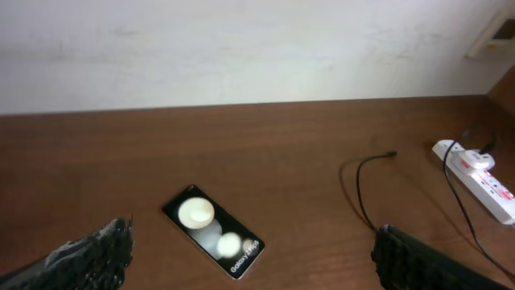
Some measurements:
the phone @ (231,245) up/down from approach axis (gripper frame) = 23.6 centimeters down.
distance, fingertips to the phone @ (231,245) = 32.2 centimeters.
